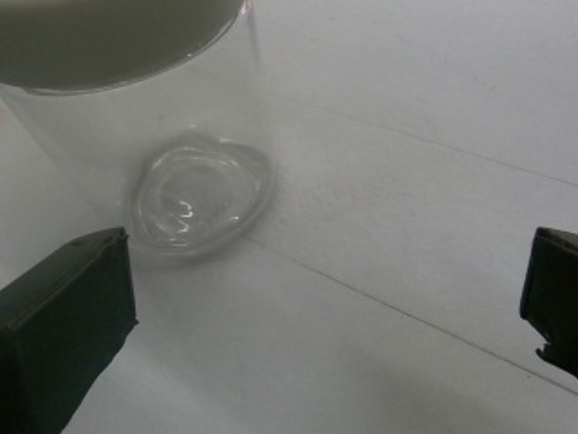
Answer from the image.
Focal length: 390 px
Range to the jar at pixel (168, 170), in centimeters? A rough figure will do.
21 centimeters

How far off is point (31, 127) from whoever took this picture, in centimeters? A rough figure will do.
24 centimeters

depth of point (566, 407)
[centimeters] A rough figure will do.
13 centimeters

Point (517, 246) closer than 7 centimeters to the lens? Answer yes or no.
no

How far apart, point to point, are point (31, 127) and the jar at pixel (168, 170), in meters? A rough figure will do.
0.11 meters

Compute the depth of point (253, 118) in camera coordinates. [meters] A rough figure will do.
0.23 meters

